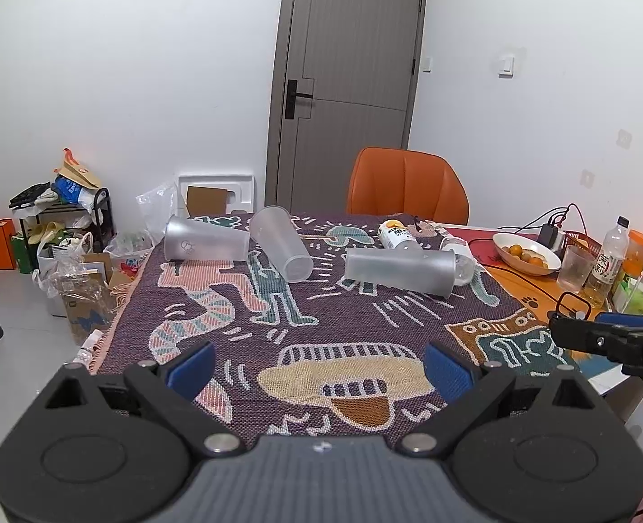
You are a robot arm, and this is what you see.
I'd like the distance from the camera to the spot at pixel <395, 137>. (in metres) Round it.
approx. 2.0 meters
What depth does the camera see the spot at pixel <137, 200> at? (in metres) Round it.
approx. 1.6 meters
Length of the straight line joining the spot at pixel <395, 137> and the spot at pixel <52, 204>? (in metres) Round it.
approx. 2.2 meters
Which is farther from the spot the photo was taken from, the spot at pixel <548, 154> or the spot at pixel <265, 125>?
the spot at pixel <265, 125>
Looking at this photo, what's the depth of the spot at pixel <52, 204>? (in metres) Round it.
approx. 1.5 meters
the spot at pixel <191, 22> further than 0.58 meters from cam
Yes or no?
yes
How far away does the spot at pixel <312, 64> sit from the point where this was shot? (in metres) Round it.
approx. 1.7 meters
